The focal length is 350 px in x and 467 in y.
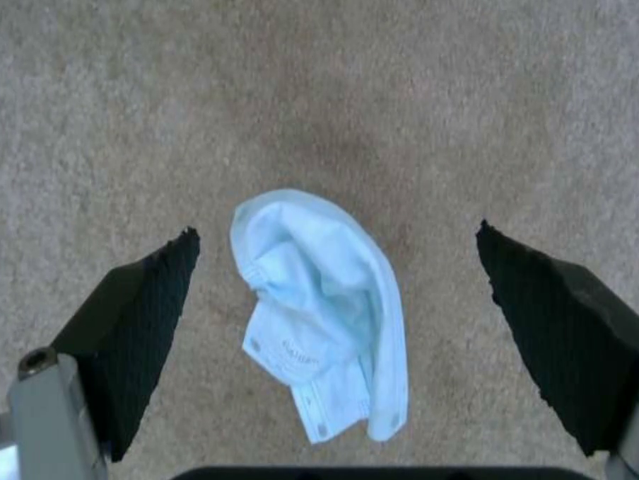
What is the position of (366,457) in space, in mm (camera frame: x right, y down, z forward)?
(30, 104, 220)

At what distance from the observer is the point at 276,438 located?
214 mm

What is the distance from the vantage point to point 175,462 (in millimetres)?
209

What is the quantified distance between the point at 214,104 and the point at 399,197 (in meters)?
0.12

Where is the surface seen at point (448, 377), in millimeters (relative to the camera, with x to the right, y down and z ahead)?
(83, 66, 222)

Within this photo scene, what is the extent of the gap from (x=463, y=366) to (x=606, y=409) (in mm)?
153

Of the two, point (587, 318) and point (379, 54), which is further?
point (379, 54)

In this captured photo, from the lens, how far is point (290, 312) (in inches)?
7.05

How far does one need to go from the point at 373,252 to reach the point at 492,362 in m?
0.12

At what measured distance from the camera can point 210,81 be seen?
197 mm

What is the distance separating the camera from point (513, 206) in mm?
217

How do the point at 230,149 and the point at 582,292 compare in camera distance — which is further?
the point at 230,149

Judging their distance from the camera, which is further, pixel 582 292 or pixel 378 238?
pixel 378 238

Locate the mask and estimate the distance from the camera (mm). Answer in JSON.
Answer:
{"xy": [322, 313], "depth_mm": 173}

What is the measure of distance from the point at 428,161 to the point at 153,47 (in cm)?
16.7

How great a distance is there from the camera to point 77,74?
0.623ft

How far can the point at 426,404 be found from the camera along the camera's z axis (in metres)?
0.22

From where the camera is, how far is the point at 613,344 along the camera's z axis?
0.07 meters
